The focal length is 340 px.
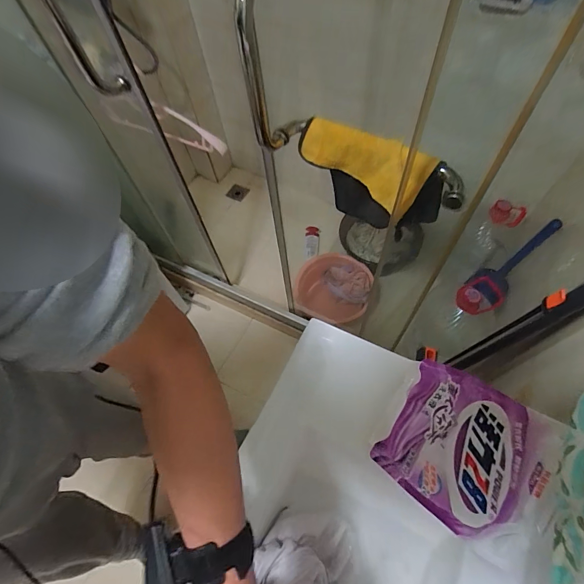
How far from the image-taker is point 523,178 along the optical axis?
3.499ft

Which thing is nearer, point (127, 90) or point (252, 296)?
point (127, 90)

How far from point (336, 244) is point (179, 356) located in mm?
1437

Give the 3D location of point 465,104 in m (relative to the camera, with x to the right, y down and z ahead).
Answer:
(0.518, -0.554, 0.981)

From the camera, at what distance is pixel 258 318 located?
1525 millimetres

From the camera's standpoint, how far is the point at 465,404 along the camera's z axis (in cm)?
50.3

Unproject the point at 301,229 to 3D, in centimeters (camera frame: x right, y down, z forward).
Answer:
(5.8, -30.7, 171.0)

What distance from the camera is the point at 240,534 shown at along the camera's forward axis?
32.3 cm

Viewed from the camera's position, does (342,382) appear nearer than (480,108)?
Yes

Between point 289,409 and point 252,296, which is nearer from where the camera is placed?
point 289,409

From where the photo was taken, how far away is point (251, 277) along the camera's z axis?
67.45 inches

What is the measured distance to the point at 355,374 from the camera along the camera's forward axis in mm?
575

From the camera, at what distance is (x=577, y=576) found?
22.2 cm

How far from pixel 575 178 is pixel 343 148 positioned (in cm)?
80.0

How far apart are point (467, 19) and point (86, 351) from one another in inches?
44.25

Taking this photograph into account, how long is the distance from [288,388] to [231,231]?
142.3cm

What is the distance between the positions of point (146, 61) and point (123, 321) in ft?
4.416

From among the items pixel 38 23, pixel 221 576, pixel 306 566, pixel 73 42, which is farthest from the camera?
pixel 38 23

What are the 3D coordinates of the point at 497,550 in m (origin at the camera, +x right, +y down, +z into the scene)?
(0.286, 0.357, 0.444)

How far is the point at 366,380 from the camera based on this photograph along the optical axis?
1.860ft

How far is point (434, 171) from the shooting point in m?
0.587

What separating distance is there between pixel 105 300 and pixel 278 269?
4.524 feet

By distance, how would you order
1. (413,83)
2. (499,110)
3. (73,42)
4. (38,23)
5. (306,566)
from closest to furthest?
(306,566), (73,42), (38,23), (499,110), (413,83)
